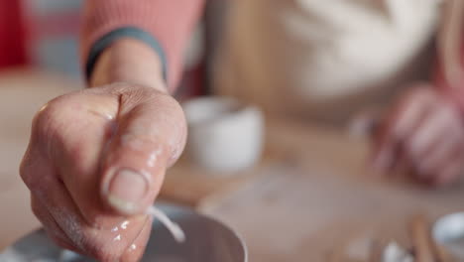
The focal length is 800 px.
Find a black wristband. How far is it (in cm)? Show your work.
Pixel: (119, 35)
Opposite edges: (90, 50), (160, 45)
Apparent span = √((160 - 90)² + (50 - 45)²) = 70 px
Actual span ≈ 6.1 cm
Distance from the camera = focal length × actual span / apparent span = 800 × 6.1 / 70 = 69.7 cm
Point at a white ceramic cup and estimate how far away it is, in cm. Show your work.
Pixel: (223, 133)
Opposite edges: (183, 108), (260, 155)
Apparent span = √((260 - 183)² + (155 - 108)²) = 90 px
Actual span ≈ 9.7 cm
Distance from the camera = focal length × actual span / apparent span = 800 × 9.7 / 90 = 86.2 cm
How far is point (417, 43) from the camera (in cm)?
97.6
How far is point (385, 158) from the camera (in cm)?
84.6
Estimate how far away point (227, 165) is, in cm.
86.5
